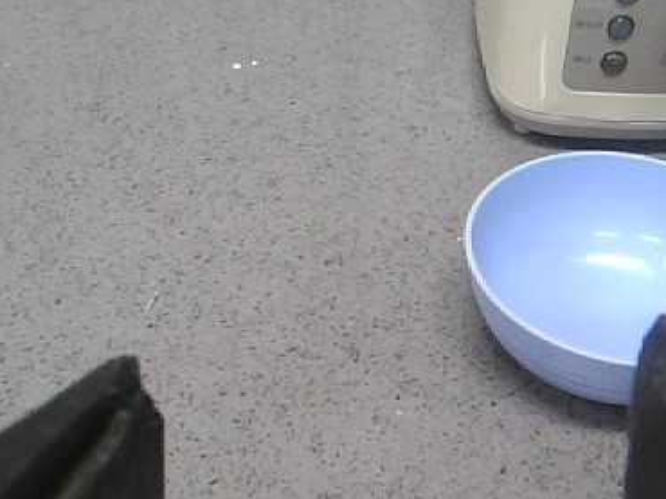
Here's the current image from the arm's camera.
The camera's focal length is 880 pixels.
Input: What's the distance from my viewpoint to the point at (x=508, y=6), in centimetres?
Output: About 47.6 centimetres
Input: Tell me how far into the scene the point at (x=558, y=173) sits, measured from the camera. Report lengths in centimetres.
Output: About 41.2 centimetres
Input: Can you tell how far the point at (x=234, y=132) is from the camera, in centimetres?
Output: About 53.3 centimetres
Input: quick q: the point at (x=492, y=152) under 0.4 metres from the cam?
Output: No
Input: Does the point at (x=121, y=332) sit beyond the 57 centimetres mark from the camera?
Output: No
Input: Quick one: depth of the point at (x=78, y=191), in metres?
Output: About 0.495 metres
